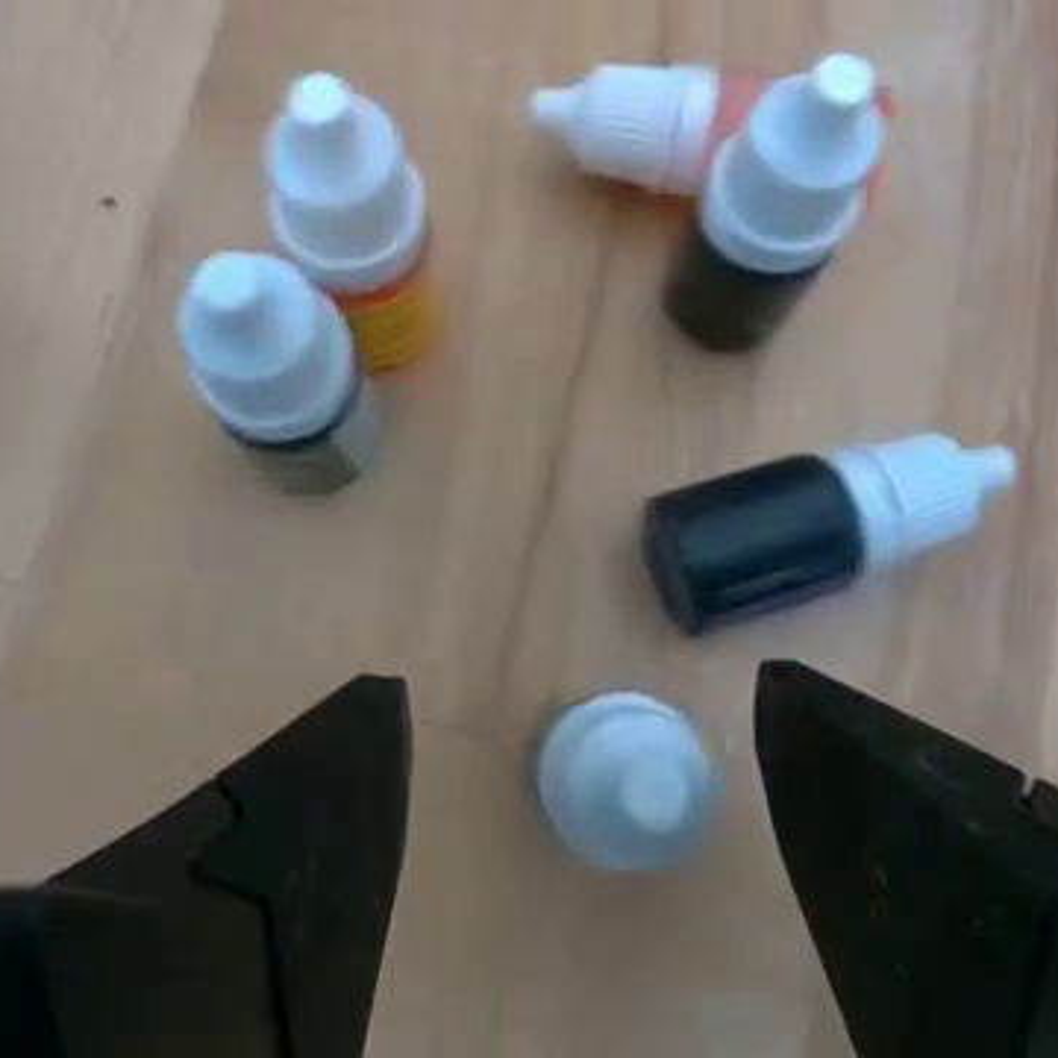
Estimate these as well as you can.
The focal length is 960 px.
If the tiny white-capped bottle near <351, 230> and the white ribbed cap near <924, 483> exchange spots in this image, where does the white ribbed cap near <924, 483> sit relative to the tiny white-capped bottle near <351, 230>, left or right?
left

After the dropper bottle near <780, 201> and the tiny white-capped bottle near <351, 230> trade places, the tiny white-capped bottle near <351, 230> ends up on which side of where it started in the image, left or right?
right

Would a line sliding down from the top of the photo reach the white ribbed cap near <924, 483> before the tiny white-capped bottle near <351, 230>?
no

